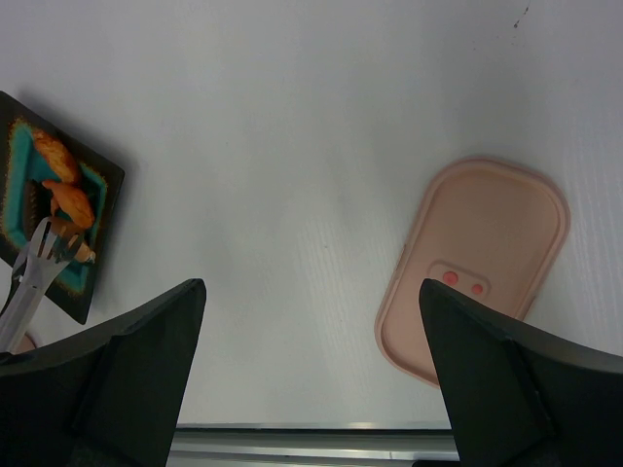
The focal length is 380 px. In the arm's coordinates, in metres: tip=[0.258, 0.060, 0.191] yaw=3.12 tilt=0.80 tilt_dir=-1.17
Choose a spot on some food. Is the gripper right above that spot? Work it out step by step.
Food: pixel (49, 146)
Where the gripper would land: (399, 229)
Gap right in the image ~ -0.362 m
Gap up in the image ~ 0.077 m
Image right, in the arm's axes = (cos(yaw), sin(yaw)) = (cos(3.12), sin(3.12)) = (-1.000, 0.022)
Image up, in the arm's axes = (-sin(yaw), cos(yaw)) = (-0.022, -1.000)
Move = gap right * image right + gap up * image up = -0.362 * (-1.000, 0.022) + 0.077 * (-0.022, -1.000) = (0.360, -0.085) m
Target = tip + move = (0.258, 0.060) + (0.360, -0.085) = (0.618, -0.025) m
Distance to move = sqrt(0.360**2 + (-0.085)**2) = 0.370 m
Lined up (within 0.02 m)? 0.370 >= 0.02, so no
